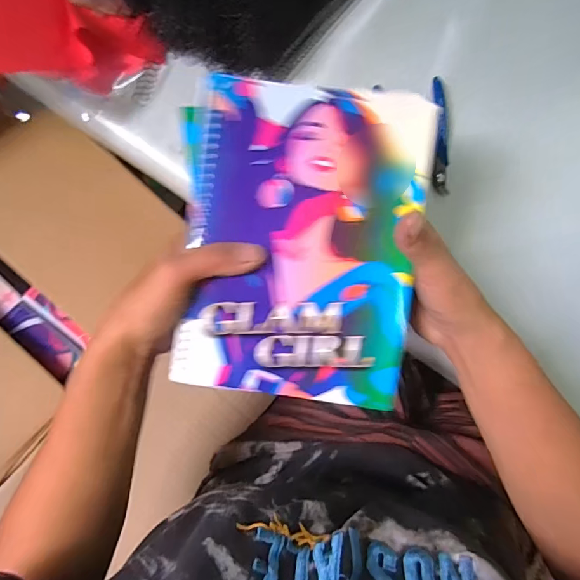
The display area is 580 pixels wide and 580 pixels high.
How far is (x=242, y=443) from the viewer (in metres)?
0.446

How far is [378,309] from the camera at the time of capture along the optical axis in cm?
26.5

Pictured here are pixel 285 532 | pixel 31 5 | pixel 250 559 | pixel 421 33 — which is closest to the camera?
pixel 250 559

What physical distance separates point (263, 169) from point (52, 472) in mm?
247

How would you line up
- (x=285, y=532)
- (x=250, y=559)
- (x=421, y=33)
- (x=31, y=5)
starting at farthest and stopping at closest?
(x=421, y=33) > (x=31, y=5) > (x=285, y=532) > (x=250, y=559)

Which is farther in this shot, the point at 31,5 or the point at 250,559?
the point at 31,5

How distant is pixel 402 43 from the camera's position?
42.2 cm

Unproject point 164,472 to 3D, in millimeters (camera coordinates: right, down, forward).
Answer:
(-144, 208, 466)

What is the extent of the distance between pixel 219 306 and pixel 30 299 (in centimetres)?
37.9

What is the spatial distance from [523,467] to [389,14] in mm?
441

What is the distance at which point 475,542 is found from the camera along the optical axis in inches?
16.40

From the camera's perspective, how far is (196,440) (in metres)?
0.474

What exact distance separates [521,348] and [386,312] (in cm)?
9.1

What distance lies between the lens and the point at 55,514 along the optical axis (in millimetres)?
275

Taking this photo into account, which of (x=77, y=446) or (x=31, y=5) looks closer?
(x=77, y=446)

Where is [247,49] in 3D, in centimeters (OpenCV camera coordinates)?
(-4.0, -22.3, 37.0)

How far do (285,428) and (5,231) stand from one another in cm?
37.9

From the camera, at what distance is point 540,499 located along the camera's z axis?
0.906ft

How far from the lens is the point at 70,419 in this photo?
0.879ft

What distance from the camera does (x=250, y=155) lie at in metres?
0.260

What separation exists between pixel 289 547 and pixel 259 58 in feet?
1.305

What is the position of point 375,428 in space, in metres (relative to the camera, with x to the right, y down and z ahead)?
(0.095, 0.154, 0.457)

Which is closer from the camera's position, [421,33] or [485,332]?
[485,332]
